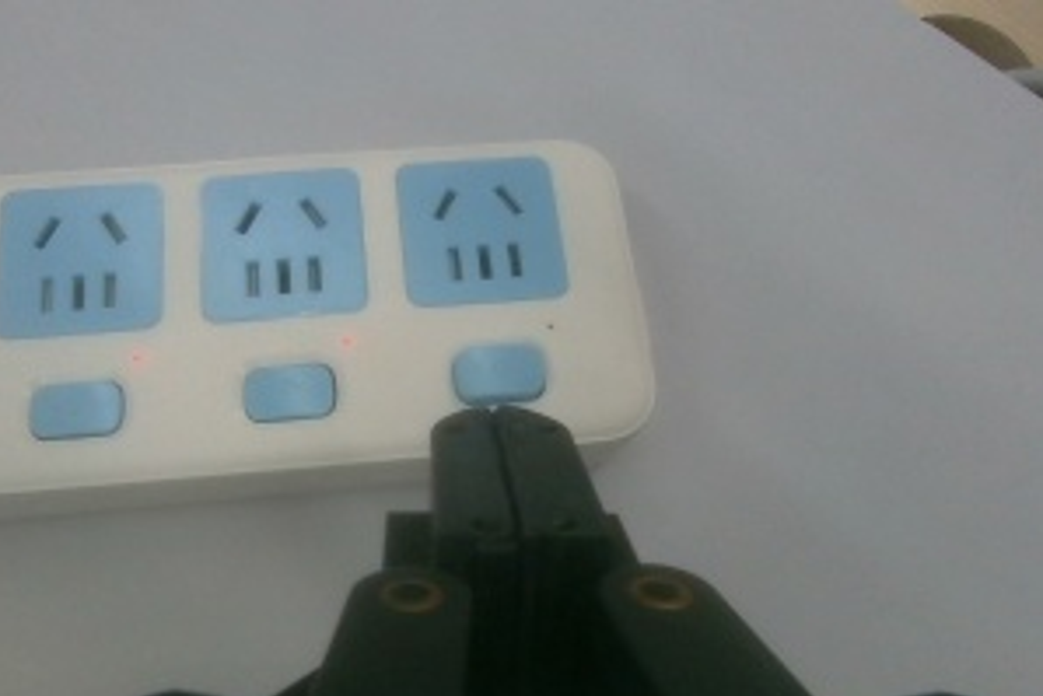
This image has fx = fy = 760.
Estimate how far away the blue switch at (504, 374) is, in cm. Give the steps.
Real size: about 1.9 cm
Endpoints: (453, 374), (547, 374)
Size in pixels = 547 - 453 = 94 px
Distance from the camera = focal length * real size / size in pixels = 760 * 1.9 / 94 = 15.4 cm
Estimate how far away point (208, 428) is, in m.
0.149
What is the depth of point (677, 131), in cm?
20.5
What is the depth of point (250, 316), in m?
0.155
